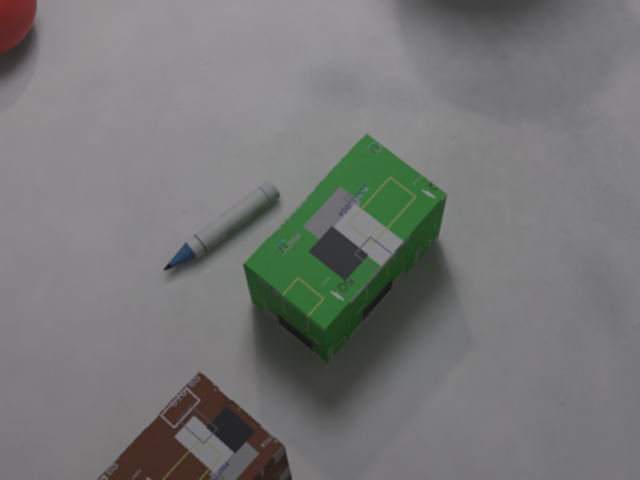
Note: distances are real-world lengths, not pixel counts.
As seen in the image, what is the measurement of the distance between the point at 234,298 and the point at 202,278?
0.027 metres

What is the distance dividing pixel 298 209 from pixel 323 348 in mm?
93

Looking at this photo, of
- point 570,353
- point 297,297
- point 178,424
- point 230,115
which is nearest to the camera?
point 178,424

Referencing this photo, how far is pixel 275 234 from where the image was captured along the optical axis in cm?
75.4

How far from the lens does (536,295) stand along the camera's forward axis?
2.681ft

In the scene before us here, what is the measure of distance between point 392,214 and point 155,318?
0.186 m

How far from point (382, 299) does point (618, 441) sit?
0.603 ft

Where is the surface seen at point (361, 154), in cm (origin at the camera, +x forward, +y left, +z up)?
(77.4, -2.7, 5.6)

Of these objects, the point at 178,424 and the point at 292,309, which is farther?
the point at 292,309

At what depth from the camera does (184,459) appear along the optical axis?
62.4cm

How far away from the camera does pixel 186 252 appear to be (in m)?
0.820

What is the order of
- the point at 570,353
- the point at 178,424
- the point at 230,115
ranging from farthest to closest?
the point at 230,115, the point at 570,353, the point at 178,424

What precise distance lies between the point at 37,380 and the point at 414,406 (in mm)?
258

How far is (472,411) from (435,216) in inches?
5.27

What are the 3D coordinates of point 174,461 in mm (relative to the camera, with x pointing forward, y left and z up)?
(624, 77, -118)

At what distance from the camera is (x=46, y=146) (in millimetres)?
867

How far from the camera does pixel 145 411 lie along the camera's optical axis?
792mm

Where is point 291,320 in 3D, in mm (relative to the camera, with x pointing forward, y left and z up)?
(773, 19, -53)

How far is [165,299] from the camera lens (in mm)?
821

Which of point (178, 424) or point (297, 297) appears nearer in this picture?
point (178, 424)

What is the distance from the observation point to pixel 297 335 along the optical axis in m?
0.796

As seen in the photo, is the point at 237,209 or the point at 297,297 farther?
the point at 237,209

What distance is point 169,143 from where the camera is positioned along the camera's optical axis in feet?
2.840
